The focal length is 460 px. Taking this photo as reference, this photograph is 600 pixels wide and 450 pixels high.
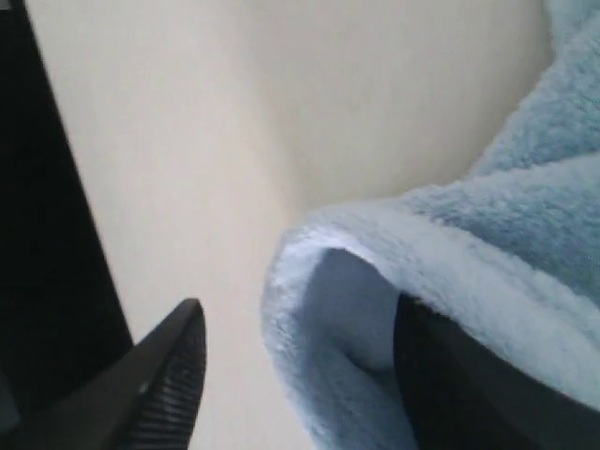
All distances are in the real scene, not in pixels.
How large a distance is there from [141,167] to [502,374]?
0.480ft

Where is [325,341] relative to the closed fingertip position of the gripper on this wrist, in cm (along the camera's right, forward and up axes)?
(0.9, 2.0, -0.9)

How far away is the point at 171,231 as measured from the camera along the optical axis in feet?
0.609

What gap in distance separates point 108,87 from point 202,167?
0.151ft

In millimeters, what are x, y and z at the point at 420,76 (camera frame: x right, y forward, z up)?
(40, 154, 43)

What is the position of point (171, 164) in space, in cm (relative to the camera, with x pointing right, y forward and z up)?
(-4.9, 17.9, 1.6)

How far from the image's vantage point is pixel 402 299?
4.42 inches

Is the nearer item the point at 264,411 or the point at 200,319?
the point at 200,319

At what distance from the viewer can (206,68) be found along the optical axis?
0.166 meters

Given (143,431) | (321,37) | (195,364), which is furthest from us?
(321,37)

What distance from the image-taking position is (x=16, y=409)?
21.8 centimetres

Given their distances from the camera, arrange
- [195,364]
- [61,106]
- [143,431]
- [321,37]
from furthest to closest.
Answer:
1. [61,106]
2. [321,37]
3. [195,364]
4. [143,431]

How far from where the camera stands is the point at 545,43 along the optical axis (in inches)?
5.70

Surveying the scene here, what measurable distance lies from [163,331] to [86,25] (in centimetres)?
13.1

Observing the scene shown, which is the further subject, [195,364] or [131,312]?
[131,312]

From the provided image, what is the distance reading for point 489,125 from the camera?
0.153 meters

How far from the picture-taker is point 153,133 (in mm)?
177

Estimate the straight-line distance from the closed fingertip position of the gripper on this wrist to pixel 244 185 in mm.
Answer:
72

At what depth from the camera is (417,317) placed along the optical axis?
0.102m

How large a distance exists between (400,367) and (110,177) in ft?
0.443

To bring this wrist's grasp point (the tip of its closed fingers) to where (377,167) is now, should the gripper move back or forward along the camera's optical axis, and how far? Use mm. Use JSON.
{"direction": "forward", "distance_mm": 43}

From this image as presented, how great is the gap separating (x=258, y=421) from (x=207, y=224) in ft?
0.292

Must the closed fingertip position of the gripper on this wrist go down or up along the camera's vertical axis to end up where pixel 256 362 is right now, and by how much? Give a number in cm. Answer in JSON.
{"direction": "down", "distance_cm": 3.3}

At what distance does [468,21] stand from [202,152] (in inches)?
4.01

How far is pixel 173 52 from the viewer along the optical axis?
0.167 metres

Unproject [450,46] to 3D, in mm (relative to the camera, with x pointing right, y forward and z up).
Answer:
(49, 151, 52)

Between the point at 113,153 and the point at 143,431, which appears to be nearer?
the point at 143,431
